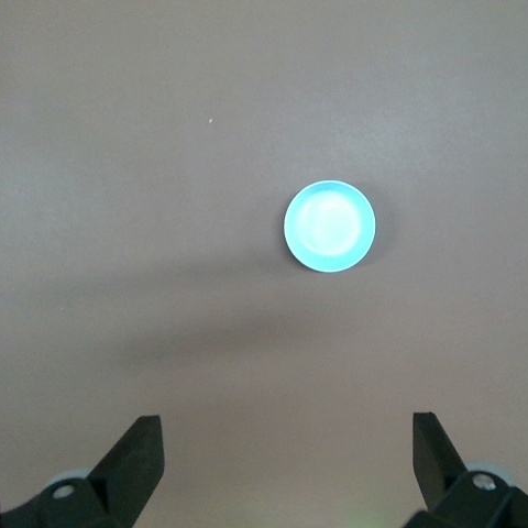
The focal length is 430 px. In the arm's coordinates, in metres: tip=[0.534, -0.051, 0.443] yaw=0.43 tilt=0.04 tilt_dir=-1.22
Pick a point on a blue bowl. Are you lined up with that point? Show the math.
Blue bowl: pixel (329, 219)
Going straight down, the gripper lands at: (306, 261)
Gap right in the image: about 0.032 m
Gap up in the image: about 0.056 m
Image right, in the arm's axes = (cos(yaw), sin(yaw)) = (cos(0.43), sin(0.43)) = (0.909, 0.417)
Image up, in the arm's axes = (-sin(yaw), cos(yaw)) = (-0.417, 0.909)
Move = gap right * image right + gap up * image up = 0.032 * (0.909, 0.417) + 0.056 * (-0.417, 0.909) = (0.006, 0.064) m
Target = tip + move = (0.534, -0.051) + (0.006, 0.064) = (0.540, 0.013) m
Length of the move = sqrt(0.006^2 + 0.064^2) = 0.064 m
Lined up (within 0.02 m)? 0.064 >= 0.02, so no
